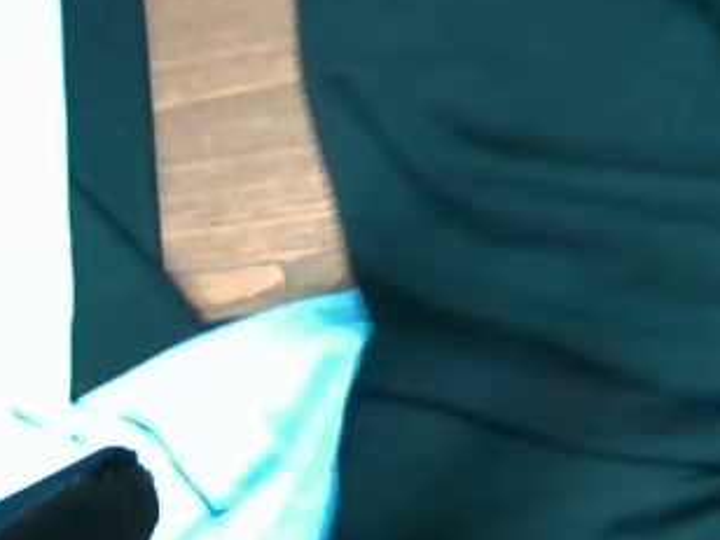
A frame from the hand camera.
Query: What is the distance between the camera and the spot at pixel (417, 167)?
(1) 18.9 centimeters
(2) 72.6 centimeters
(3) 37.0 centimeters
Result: 3
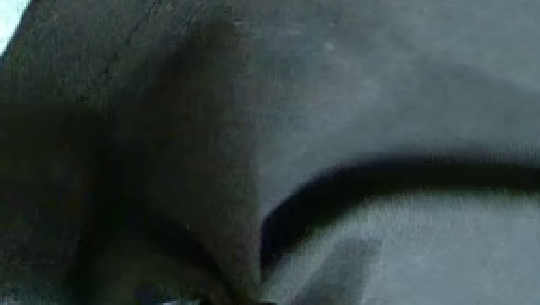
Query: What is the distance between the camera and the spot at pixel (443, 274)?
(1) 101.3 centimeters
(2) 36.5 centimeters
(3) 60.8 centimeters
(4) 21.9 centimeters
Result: 4
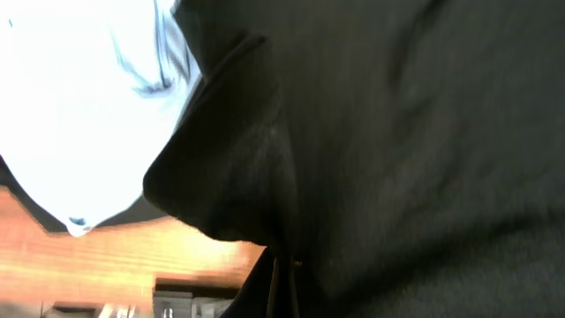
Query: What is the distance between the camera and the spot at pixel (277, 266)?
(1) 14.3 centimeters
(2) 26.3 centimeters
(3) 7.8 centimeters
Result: 3
